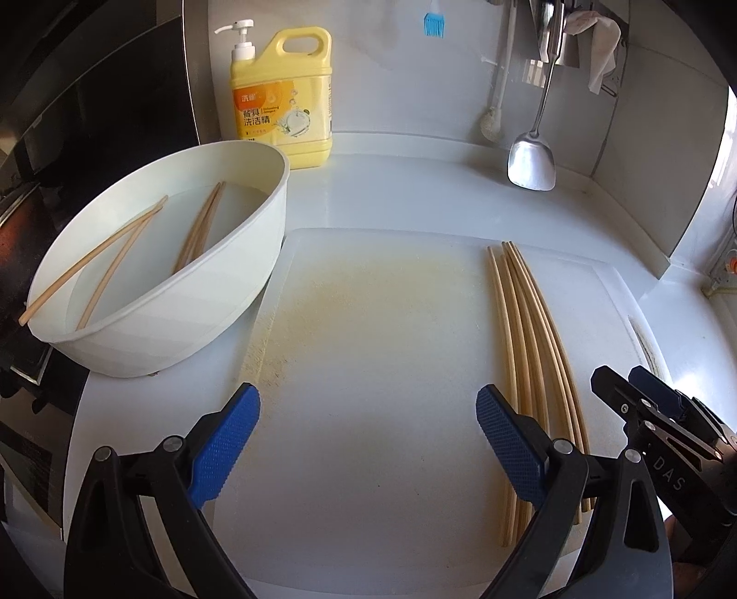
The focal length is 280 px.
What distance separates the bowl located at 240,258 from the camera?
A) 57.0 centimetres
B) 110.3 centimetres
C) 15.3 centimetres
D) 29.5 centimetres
C) 15.3 centimetres
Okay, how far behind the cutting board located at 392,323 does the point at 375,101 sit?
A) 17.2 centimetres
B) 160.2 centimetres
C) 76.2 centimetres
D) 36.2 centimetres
A) 17.2 centimetres
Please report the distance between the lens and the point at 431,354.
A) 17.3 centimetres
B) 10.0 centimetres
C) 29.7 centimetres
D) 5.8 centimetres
A) 17.3 centimetres
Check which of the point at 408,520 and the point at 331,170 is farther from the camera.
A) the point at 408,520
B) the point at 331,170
B) the point at 331,170
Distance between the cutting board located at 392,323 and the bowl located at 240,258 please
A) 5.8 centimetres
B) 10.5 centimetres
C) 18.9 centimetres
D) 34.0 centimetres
B) 10.5 centimetres
